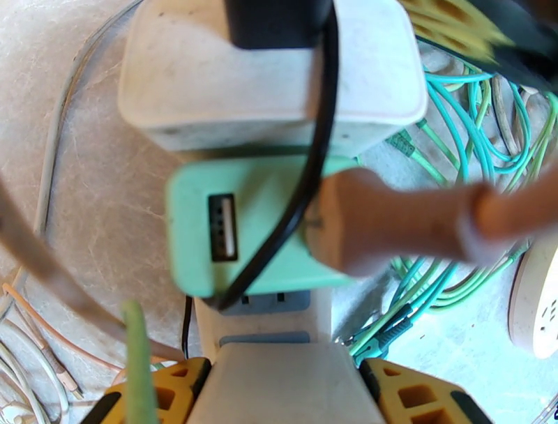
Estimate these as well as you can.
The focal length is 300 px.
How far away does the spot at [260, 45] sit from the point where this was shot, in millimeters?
46 mm.

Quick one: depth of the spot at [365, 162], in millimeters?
125 mm.

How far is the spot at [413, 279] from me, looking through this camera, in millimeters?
129 mm.

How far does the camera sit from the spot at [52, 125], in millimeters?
110 mm.

